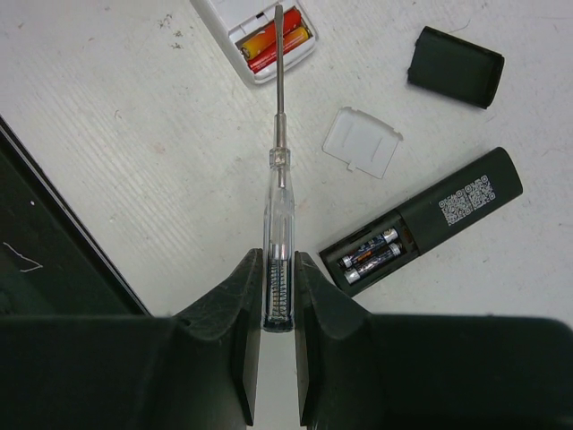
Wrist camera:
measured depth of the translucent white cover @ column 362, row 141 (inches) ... 9.6
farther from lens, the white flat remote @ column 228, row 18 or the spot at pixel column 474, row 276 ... spot at pixel column 474, row 276
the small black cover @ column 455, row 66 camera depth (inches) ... 9.6
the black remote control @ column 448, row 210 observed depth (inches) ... 9.6
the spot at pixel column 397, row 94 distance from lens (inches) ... 9.7
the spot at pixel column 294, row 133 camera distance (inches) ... 9.4
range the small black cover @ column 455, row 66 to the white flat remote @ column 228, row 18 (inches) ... 6.2
